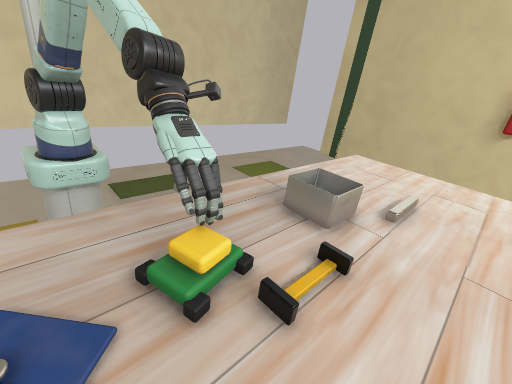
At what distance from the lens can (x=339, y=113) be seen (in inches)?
169.37

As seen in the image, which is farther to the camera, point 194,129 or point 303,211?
point 303,211

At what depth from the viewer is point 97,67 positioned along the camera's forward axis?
4027 mm

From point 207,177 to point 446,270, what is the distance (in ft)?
1.50

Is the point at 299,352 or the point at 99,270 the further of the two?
the point at 99,270

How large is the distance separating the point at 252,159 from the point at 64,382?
11.884ft

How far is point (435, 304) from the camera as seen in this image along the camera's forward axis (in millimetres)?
370

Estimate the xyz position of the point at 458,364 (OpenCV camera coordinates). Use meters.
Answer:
(0.234, 0.199, 0.287)

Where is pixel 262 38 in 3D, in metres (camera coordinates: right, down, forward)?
(0.157, -3.699, 5.996)

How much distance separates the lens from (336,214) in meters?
0.52

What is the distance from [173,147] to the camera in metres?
0.35

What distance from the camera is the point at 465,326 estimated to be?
34.0cm

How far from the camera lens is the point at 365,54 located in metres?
3.82

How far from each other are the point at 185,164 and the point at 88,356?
0.23 meters

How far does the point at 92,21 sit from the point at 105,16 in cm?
464.1

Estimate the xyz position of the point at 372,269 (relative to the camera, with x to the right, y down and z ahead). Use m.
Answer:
(0.199, 0.133, 0.426)

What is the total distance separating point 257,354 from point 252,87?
264.28 inches

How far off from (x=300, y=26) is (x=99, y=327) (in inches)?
315.32

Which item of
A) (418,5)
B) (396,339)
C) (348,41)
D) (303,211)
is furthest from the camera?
(348,41)

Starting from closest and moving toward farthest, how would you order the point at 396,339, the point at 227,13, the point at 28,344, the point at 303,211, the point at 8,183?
the point at 28,344, the point at 396,339, the point at 303,211, the point at 8,183, the point at 227,13

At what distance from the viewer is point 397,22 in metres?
3.45

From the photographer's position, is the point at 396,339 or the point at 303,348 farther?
the point at 396,339

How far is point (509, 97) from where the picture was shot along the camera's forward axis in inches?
111.59
